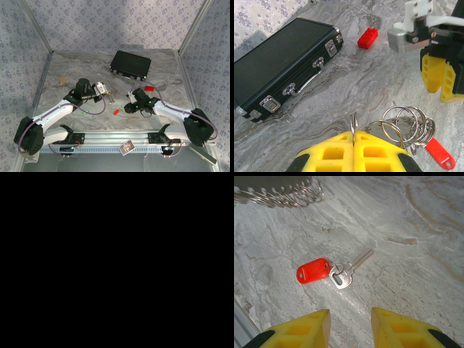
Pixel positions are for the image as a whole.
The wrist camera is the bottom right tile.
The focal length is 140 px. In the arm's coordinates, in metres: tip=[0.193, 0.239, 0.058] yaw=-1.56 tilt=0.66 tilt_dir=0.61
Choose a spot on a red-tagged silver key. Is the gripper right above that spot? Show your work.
Red-tagged silver key: pixel (331, 272)
Where the gripper would land: (369, 302)
Gap right in the picture ≈ -0.041 m
Gap up in the picture ≈ 0.030 m
Picture right, in the arm's axes = (cos(yaw), sin(yaw)) = (cos(-1.56), sin(-1.56)) = (0.011, -1.000)
Picture up, in the arm's axes = (-sin(yaw), cos(yaw)) = (1.000, 0.011)
Move = gap right · picture right + gap up · picture up = -0.041 · (0.011, -1.000) + 0.030 · (1.000, 0.011) = (0.030, 0.041) m
Target = tip + move = (0.193, 0.239) + (0.030, 0.041) = (0.223, 0.280) m
Distance to move = √(0.030² + 0.041²) = 0.051 m
Lined up (within 0.02 m)? 0.051 ≥ 0.02, so no
